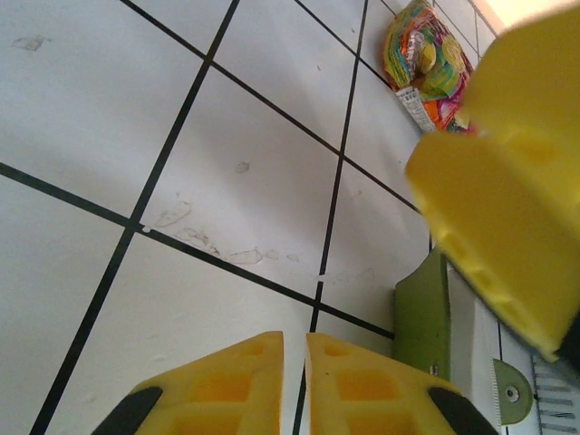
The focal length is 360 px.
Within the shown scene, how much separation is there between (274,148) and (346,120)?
7.4cm

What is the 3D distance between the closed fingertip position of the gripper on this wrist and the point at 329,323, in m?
0.100

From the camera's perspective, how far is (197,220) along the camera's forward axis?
0.522 ft

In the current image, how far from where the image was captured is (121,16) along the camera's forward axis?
6.43 inches

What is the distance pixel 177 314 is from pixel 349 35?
24.7cm

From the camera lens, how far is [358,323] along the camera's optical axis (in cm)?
20.2

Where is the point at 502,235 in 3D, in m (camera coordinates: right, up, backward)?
(0.037, -0.003, -0.061)

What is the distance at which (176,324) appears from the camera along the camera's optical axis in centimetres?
14.1

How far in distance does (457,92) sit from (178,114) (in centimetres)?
21.1

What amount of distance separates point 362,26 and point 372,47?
0.019 m

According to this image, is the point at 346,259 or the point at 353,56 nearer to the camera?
the point at 346,259

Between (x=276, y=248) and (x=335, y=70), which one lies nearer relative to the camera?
(x=276, y=248)

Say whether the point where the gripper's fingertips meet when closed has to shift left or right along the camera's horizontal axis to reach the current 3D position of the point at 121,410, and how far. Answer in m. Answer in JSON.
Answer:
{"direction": "left", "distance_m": 0.029}

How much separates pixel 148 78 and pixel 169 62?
0.016 metres

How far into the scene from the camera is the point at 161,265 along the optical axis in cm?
14.4

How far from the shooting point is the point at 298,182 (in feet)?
0.668

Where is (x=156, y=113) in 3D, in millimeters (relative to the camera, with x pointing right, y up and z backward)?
(-60, 48, -161)

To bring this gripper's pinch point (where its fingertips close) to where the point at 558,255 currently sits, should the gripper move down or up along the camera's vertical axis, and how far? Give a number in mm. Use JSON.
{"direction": "up", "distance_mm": 29}

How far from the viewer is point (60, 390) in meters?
0.114

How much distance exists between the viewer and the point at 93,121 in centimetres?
14.3

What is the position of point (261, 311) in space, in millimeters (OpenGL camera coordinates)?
(-12, -43, -167)

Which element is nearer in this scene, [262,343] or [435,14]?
[262,343]

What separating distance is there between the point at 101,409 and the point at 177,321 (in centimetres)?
3.8

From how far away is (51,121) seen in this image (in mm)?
133

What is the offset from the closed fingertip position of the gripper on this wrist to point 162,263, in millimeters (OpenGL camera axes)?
(-52, 16, -51)

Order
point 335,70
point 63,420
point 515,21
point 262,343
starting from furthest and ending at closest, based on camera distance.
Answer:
point 515,21
point 335,70
point 63,420
point 262,343

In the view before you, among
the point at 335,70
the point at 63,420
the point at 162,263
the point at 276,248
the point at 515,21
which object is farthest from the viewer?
the point at 515,21
